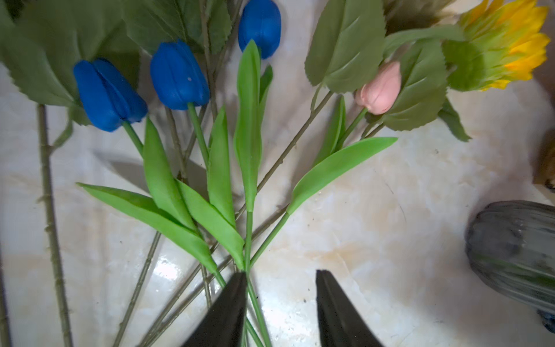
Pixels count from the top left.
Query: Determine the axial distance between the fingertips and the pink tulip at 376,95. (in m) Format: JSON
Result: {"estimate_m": 0.123}
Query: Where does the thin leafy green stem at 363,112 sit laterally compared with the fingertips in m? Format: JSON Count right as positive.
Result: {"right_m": 0.080}
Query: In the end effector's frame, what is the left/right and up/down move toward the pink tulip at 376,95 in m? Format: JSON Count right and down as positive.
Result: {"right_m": 0.087, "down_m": -0.066}
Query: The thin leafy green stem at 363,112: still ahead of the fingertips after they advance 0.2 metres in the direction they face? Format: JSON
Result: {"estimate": false}
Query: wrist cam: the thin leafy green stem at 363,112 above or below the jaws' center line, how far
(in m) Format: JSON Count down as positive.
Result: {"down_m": -0.050}
